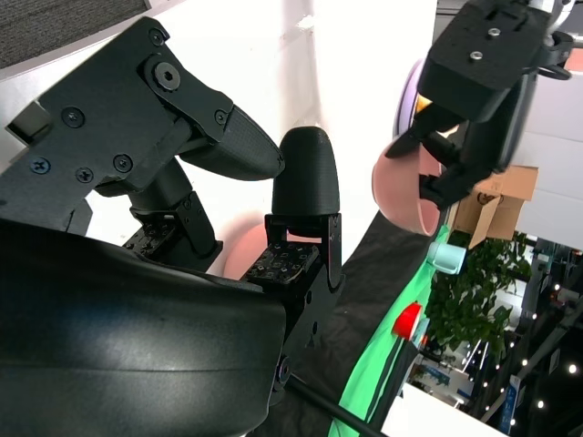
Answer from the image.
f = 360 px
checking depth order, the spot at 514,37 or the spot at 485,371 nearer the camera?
spot at 514,37
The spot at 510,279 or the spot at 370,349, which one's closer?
spot at 370,349
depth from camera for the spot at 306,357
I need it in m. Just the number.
0.84
